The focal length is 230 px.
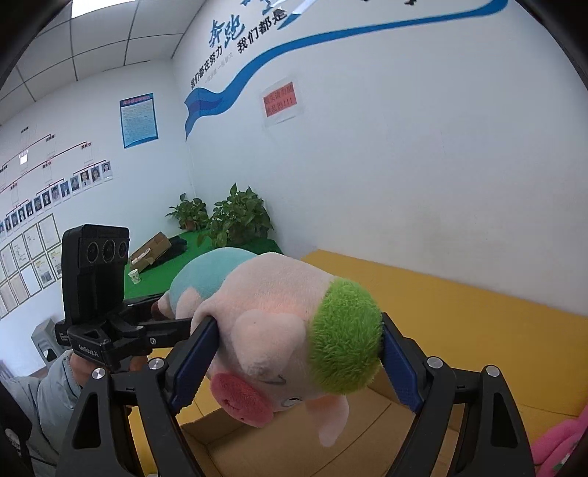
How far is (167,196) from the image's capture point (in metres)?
2.042

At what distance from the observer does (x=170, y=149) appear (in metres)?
1.927

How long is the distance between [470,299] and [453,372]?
2.203ft

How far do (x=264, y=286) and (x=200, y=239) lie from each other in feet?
4.331

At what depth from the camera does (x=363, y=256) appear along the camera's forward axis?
934mm

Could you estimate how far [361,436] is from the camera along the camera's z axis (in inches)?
11.21

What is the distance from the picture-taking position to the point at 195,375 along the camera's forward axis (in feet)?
0.254

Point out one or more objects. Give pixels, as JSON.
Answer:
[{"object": "cardboard box", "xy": [279, 451]}, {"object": "pink plush", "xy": [562, 440]}]

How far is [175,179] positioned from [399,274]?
7.411 ft

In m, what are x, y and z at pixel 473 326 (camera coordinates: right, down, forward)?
(0.474, 0.188, 0.433)

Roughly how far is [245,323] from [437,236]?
29.80 inches

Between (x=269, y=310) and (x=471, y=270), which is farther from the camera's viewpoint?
(x=471, y=270)

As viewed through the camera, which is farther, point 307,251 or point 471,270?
point 307,251

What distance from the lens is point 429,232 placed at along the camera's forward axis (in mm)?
669

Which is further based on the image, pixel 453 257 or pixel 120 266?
pixel 453 257

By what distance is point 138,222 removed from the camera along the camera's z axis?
1899 mm

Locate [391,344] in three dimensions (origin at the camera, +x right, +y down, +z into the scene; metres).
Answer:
(0.044, 0.041, 0.090)

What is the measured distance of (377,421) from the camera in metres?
0.305
